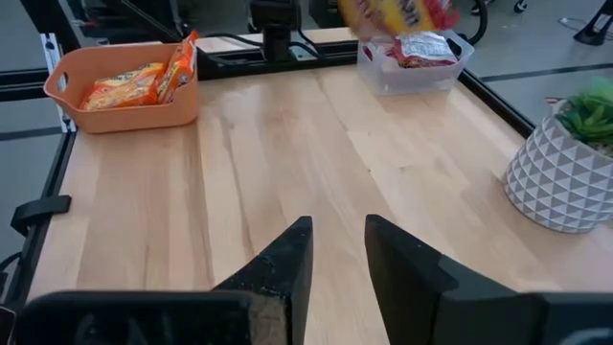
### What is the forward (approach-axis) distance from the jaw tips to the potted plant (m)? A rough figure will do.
Along the gripper's pointing direction, the potted plant lies ahead of the fingertips by 0.24 m.

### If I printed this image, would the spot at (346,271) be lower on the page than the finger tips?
Yes.

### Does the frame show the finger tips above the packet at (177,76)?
No.

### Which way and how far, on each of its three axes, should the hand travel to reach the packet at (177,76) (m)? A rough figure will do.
The end effector reaches the packet at (177,76) with its fingertips after moving 0.19 m left, 0.03 m up and 0.36 m forward.

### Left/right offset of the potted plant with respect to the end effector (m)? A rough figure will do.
The left/right gap between the gripper fingers and the potted plant measures 0.28 m right.

